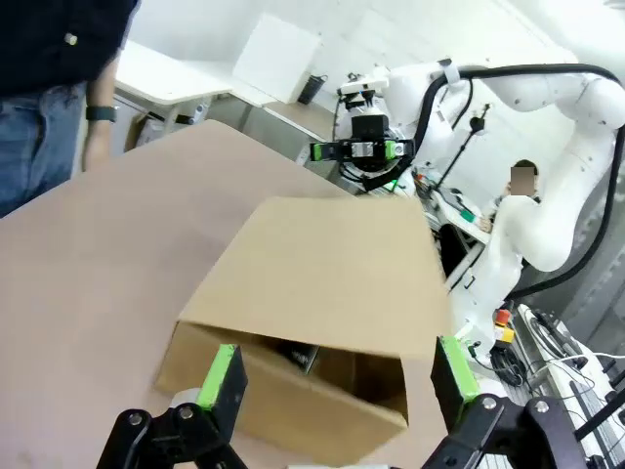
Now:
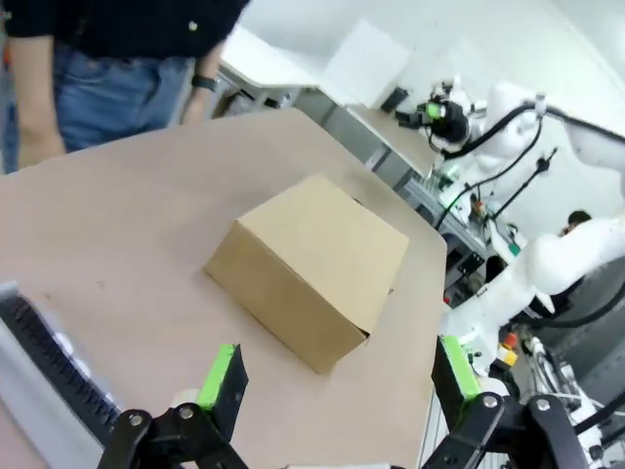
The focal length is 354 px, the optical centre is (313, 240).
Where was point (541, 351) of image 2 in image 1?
[533, 317]
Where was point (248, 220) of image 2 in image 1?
[195, 308]
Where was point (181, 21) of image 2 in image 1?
[54, 34]
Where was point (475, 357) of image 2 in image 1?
[475, 347]
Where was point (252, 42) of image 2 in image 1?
[150, 57]
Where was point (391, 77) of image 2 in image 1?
[303, 67]
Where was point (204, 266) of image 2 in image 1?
[154, 380]
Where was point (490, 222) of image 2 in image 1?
[435, 193]
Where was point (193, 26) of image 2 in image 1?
[72, 40]
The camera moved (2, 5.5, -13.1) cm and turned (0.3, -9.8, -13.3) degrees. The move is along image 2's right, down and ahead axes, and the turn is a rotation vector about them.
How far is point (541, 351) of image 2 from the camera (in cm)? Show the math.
In image 1: (533, 317)
Lens distortion: too large to triangulate
Depth: about 97.3 cm
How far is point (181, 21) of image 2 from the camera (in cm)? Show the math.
In image 1: (54, 34)
Lens distortion: too large to triangulate
Depth: about 44.4 cm
